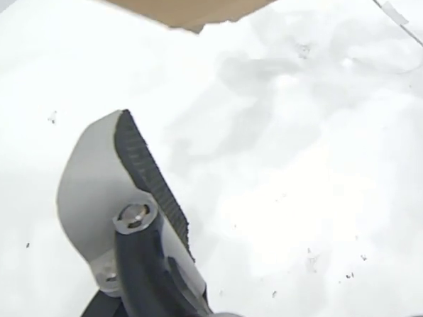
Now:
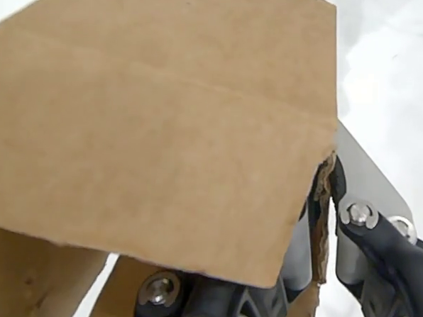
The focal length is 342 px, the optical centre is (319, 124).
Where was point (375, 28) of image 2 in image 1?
[368, 106]
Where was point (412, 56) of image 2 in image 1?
[398, 130]
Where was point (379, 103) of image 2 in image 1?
[371, 165]
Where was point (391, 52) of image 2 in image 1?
[381, 126]
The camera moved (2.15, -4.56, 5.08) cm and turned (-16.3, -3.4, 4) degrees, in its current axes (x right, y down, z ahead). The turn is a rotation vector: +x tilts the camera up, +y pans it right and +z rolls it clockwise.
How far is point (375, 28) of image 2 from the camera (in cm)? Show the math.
Same point in image 1: (368, 106)
Lens distortion: small
With the camera's turn undone = (368, 106) rotated by (16.3, 3.4, -4) degrees = (388, -1)
Disparity in y = -1 - 28 = -29 px
Pixels from centre = -1 - 124 = -125 px
Depth = (focal length × move down - pixels from centre × move ahead) / disparity = (342 × (-4.56) - (-125) × 5.08) / (-29) = (-1559.52 - (-635)) / (-29) = -924.52 / (-29) = 31.9 cm
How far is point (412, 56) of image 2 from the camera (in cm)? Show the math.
Same point in image 1: (398, 130)
Lens distortion: small
With the camera's turn undone = (398, 130) rotated by (16.3, 3.4, -4) degrees = (420, 23)
Disparity in y = 23 - 56 = -33 px
Pixels from centre = 23 - 124 = -101 px
Depth = (focal length × move down - pixels from centre × move ahead) / disparity = (342 × (-4.56) - (-101) × 5.08) / (-33) = (-1559.52 - (-513.08)) / (-33) = -1046.44 / (-33) = 31.7 cm
